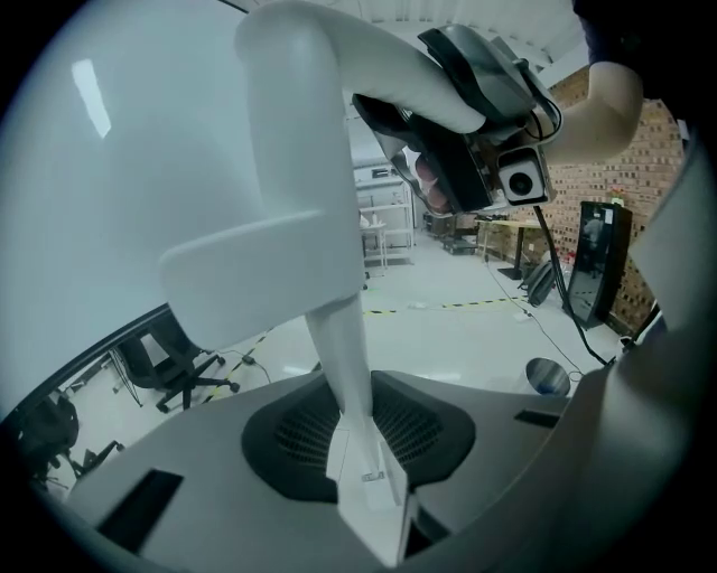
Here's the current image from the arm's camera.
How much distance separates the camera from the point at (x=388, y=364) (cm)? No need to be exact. The camera is 104 centimeters from the point at (x=388, y=364).
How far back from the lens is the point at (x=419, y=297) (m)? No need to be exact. The point at (x=419, y=297) sits about 1.79 meters away.
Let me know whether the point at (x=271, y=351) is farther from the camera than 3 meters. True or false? false
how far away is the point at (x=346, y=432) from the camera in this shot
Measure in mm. Depth: 662 millimeters.
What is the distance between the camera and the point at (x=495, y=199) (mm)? It's roughly 116 millimeters from the lens.
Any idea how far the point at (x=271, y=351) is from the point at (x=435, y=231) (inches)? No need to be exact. Looks like 198 inches.
